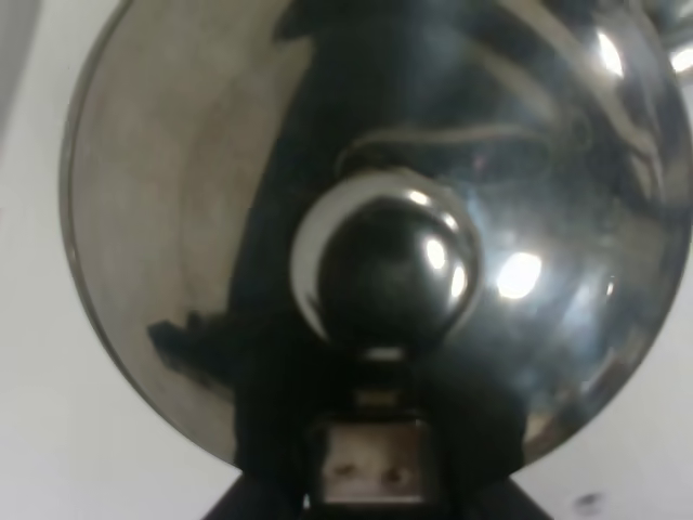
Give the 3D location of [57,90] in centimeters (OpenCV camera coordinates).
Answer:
(-11.7, -6.8, 27.2)

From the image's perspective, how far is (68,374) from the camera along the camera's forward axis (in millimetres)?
289

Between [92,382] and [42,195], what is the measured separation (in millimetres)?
83

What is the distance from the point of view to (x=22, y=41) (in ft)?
0.904

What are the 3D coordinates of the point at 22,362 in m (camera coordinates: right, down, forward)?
(-0.144, 0.047, 0.297)

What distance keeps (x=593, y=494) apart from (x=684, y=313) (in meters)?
0.069

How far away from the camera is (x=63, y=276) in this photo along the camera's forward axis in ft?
0.927

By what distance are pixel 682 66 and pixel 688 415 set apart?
0.354 feet

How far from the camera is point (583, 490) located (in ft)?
0.740

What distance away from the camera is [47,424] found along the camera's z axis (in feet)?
0.975

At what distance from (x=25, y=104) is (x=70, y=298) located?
0.083 metres

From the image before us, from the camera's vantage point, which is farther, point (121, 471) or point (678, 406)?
point (121, 471)

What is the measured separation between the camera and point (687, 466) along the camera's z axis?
0.214 m

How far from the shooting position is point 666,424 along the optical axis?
0.702 ft

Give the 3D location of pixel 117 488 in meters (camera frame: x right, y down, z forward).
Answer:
(-0.099, 0.100, 0.289)

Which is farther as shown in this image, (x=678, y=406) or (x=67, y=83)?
(x=67, y=83)

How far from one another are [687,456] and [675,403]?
18mm

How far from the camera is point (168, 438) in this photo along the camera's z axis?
0.906 ft

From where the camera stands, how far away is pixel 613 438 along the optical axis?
220mm

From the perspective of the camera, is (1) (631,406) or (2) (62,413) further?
(2) (62,413)

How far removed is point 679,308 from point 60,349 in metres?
0.244
